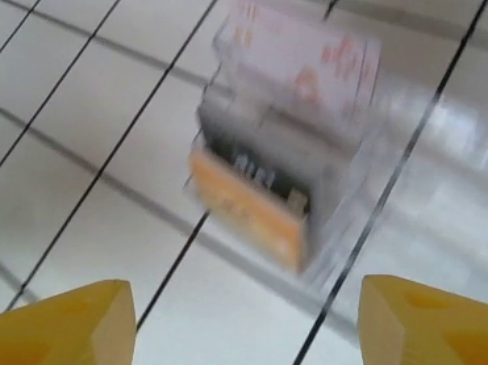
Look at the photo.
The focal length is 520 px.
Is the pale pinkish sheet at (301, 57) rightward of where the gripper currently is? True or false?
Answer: true
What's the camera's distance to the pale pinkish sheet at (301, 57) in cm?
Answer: 26.3
